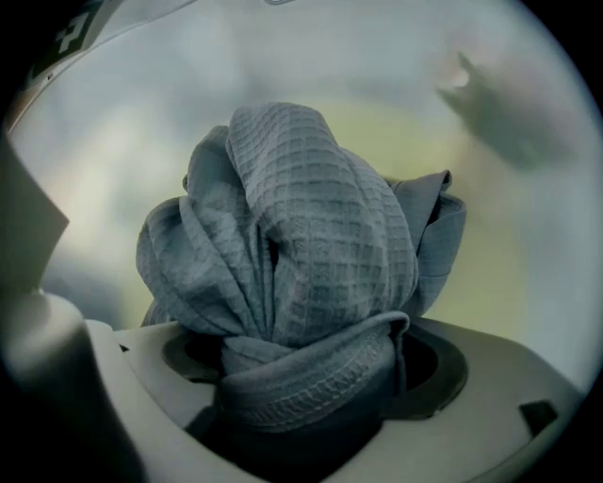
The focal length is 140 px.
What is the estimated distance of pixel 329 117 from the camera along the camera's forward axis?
0.930 feet
